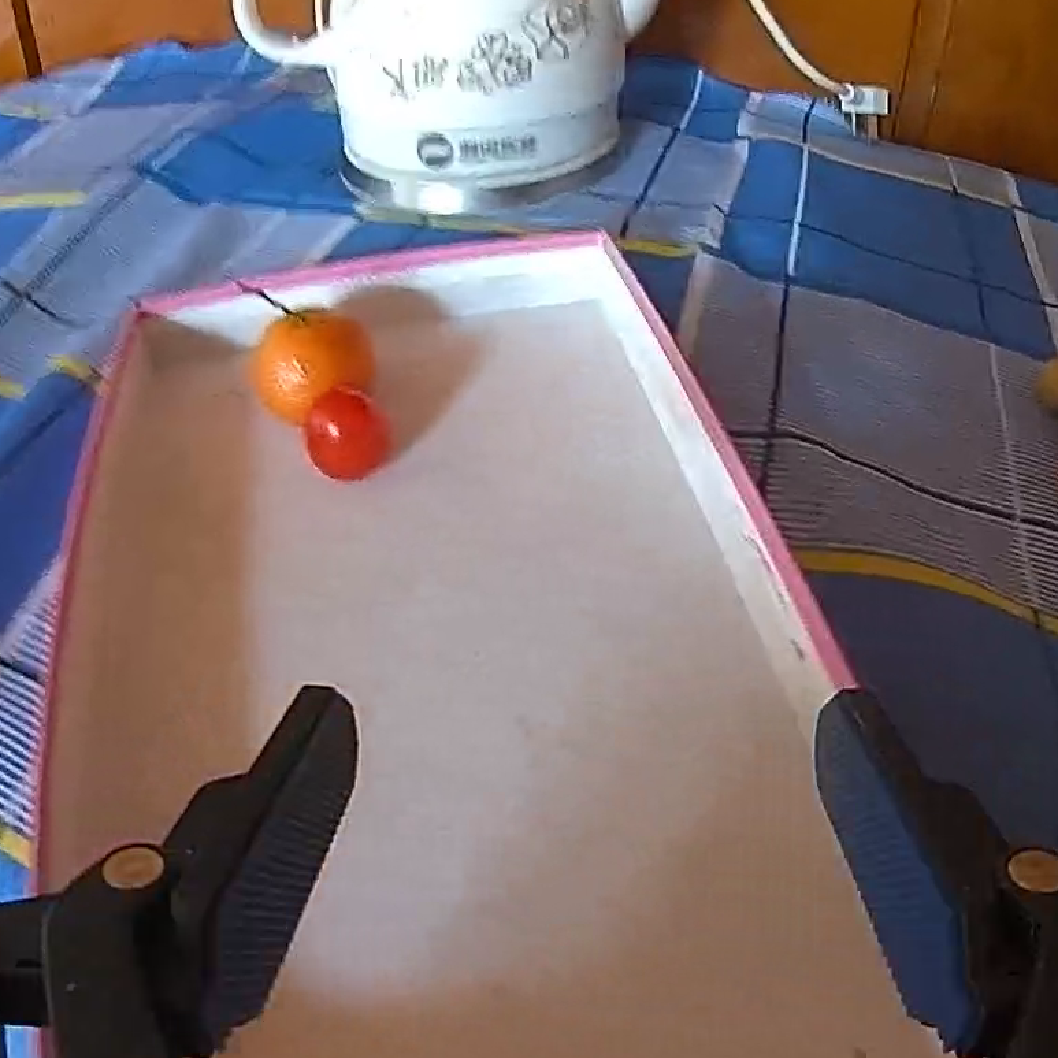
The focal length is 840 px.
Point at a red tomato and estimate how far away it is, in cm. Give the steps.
Pixel: (345, 433)
Edges: (319, 396), (370, 472)
Size in pixels = √((370 − 319)² + (472 − 396)²) = 92 px
Actual size ≈ 2.8 cm
Depth = focal length × actual size / size in pixels = 840 × 2.8 / 92 = 25.6 cm
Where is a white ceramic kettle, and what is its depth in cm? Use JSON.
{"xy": [482, 19], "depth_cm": 32.5}
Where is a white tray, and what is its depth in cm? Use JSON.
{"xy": [589, 983], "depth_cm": 15.8}
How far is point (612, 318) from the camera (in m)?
0.314
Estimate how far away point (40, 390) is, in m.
0.265
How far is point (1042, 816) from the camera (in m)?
0.184
